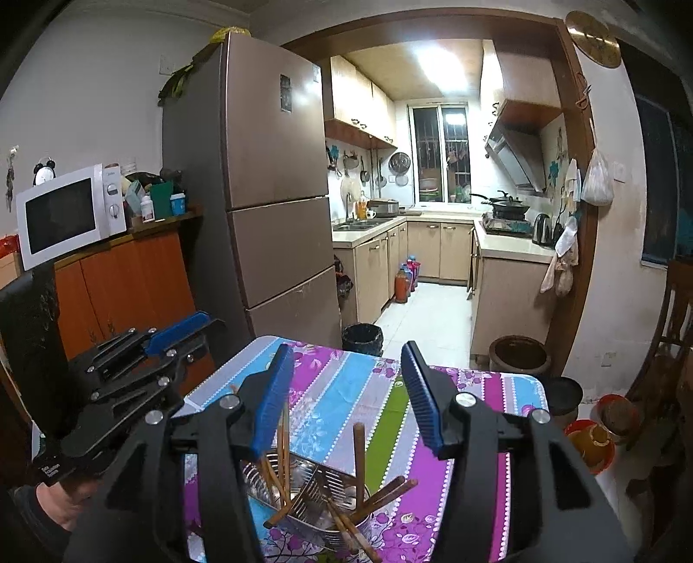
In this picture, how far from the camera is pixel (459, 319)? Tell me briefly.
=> Somewhere near 2.22 m.
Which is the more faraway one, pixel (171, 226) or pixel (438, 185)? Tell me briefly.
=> Pixel (438, 185).
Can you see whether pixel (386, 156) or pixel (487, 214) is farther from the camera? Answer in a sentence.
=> Pixel (386, 156) is further.
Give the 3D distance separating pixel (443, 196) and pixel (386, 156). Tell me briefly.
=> Roughly 0.89 m in a straight line.
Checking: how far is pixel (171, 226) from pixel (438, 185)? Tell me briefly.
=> Straight line: 3.13 m.
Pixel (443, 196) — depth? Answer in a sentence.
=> Pixel (443, 196) sits about 3.14 m away.
